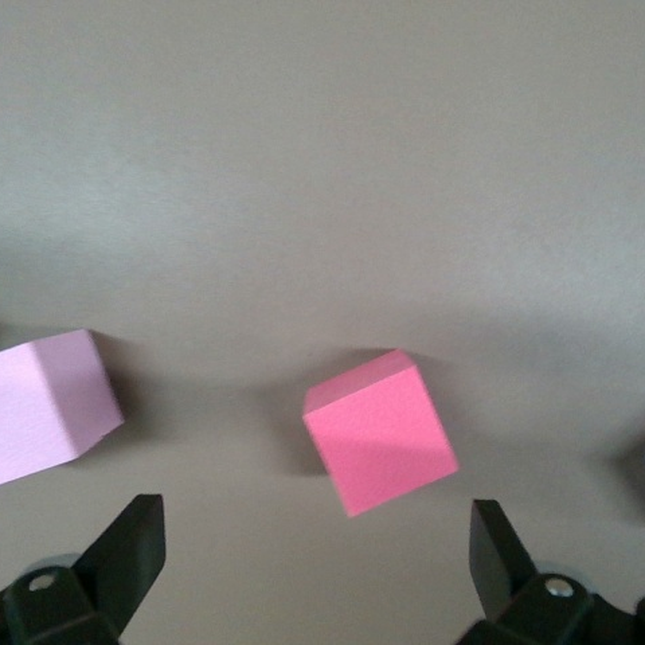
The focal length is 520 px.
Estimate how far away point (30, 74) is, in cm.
28.8
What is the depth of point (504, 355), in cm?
32.0
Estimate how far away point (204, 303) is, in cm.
30.7
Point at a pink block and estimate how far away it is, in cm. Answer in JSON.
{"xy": [371, 422], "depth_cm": 26.0}
